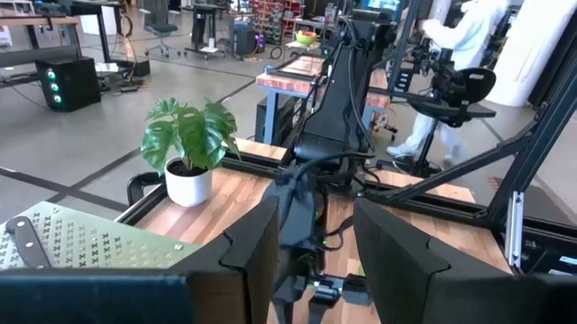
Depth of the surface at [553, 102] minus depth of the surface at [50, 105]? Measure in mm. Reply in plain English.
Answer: I'd say -2541 mm.
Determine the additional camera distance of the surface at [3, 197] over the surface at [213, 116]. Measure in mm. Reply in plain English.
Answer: By about 1313 mm.
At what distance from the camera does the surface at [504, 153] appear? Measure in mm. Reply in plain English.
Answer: I'd estimate 579 mm.
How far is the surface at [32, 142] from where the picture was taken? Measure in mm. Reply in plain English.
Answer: Estimated at 2474 mm.
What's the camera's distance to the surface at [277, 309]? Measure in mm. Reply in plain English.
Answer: Close to 367 mm.
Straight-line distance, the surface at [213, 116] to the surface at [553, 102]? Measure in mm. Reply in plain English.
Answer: Straight line: 616 mm.
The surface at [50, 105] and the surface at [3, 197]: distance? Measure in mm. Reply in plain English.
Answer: approx 1654 mm
